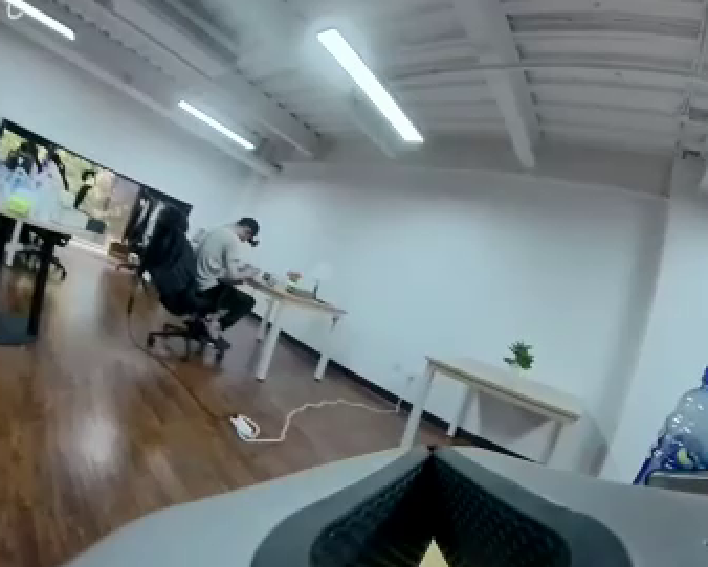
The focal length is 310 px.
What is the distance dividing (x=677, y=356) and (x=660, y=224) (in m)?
0.999

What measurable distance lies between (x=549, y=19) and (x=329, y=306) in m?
2.589

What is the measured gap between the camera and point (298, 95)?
3.300 metres

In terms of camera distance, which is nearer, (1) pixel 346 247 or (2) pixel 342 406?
(2) pixel 342 406

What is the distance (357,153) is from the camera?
375.9cm

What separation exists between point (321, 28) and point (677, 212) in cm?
301.4

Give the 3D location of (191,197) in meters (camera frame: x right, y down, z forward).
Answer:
(-2.521, -1.290, 4.759)

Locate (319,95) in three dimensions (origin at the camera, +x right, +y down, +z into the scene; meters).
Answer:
(-0.434, -1.980, 3.140)

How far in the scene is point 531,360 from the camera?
1777 millimetres

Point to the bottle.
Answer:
[688, 423]

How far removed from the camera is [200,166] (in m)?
4.696

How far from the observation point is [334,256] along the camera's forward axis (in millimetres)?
3623

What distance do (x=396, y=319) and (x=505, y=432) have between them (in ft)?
4.562

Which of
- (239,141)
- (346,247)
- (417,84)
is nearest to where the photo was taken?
(417,84)

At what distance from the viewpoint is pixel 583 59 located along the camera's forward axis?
1343mm

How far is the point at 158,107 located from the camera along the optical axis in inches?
143.23

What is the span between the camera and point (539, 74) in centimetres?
164.2

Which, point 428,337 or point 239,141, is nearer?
point 428,337
